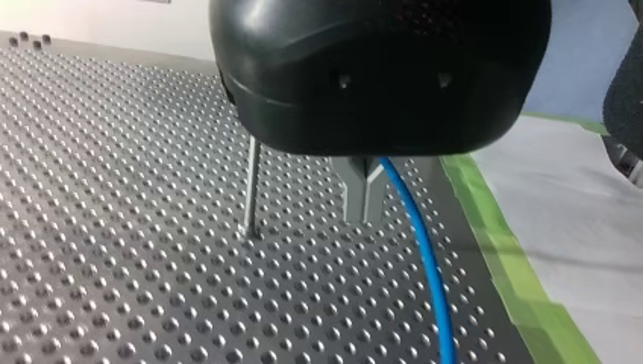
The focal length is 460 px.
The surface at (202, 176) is 0.000 meters above the tabletop.
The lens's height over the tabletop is 0.232 meters.
